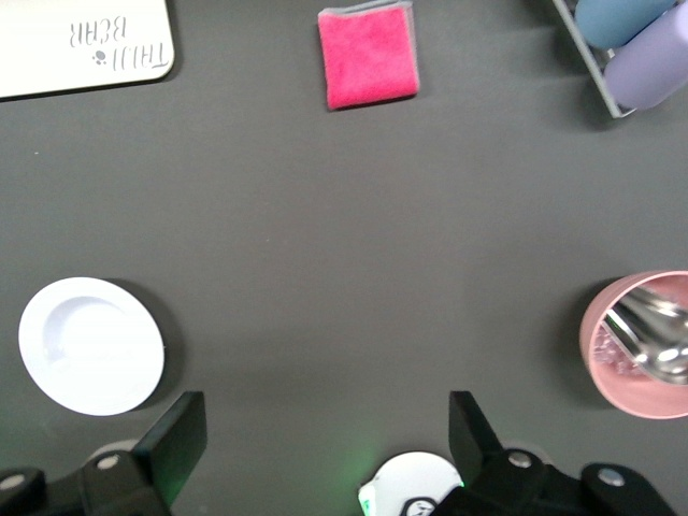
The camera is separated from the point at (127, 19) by 0.552 m.
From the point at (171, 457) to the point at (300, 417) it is 0.568 m.
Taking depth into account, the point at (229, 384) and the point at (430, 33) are 0.583 m apart.
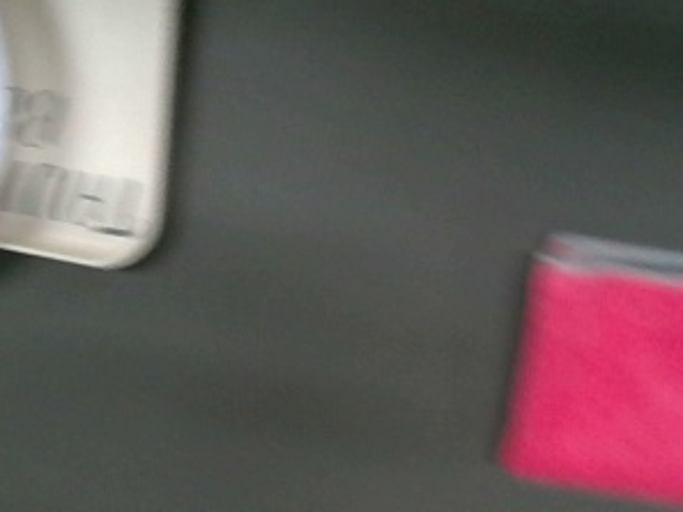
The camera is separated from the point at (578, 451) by 0.424 m.
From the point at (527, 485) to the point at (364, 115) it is 0.207 m.
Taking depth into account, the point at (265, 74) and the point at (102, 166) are 0.101 m apart.
